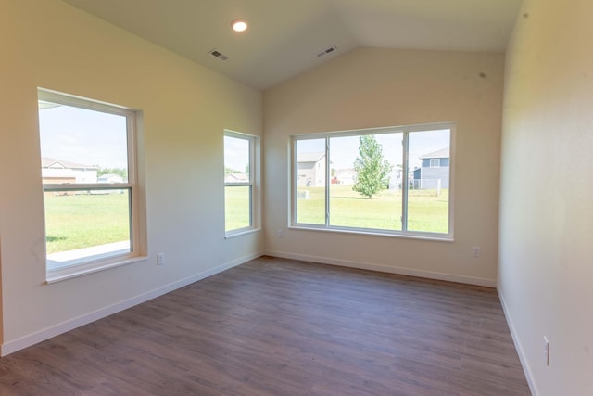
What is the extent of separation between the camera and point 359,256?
473 centimetres

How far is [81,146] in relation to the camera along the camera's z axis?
299cm

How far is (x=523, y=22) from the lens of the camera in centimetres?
260

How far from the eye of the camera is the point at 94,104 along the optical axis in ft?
9.96

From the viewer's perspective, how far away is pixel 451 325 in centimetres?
288

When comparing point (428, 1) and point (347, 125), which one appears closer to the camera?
point (428, 1)

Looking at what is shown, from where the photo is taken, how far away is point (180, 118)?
150 inches

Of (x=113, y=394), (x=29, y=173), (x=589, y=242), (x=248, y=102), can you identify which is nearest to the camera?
(x=589, y=242)

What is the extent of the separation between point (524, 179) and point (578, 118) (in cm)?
115

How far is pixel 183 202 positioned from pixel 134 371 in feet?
6.86

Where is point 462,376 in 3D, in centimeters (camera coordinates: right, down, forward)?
(112, 120, 212)

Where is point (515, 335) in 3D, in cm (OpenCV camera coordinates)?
(177, 110, 255)

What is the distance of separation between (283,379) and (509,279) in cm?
233

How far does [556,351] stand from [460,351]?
3.08 feet

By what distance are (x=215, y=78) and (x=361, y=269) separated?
134 inches

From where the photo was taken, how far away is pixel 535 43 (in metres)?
2.22

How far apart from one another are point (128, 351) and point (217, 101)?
10.4 feet

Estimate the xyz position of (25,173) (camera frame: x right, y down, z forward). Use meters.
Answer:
(-2.11, -0.19, 2.46)

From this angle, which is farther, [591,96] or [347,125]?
[347,125]

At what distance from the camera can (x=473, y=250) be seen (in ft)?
13.1

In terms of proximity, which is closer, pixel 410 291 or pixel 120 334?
pixel 120 334

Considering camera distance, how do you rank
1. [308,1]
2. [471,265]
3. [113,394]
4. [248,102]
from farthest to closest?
[248,102] > [471,265] > [308,1] > [113,394]

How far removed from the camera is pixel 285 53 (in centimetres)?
422
